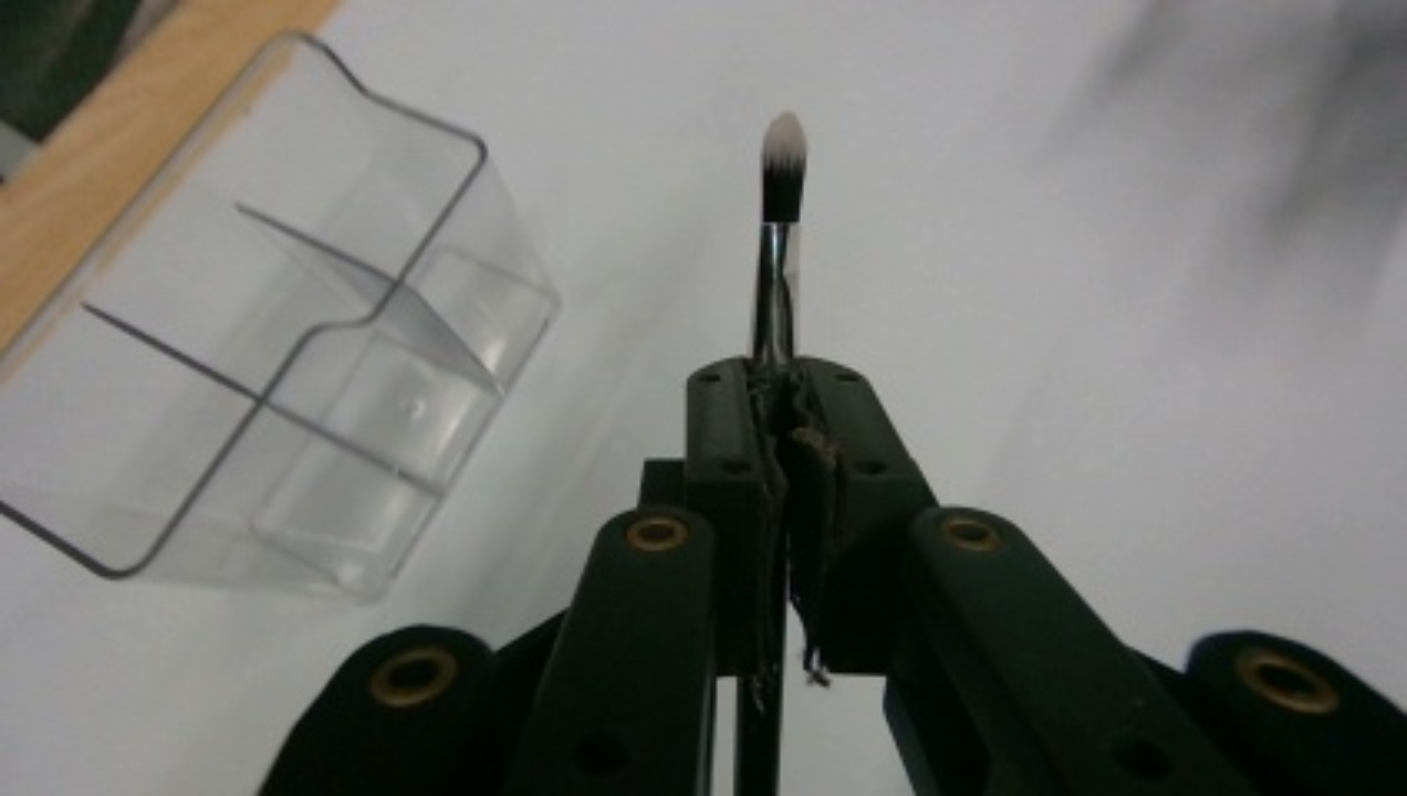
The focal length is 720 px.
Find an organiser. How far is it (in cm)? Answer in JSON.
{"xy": [204, 409], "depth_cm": 22.1}
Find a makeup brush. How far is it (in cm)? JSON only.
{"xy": [784, 174], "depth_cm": 12.0}
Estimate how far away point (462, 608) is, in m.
0.23
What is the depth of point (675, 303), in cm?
26.6
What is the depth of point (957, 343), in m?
0.26
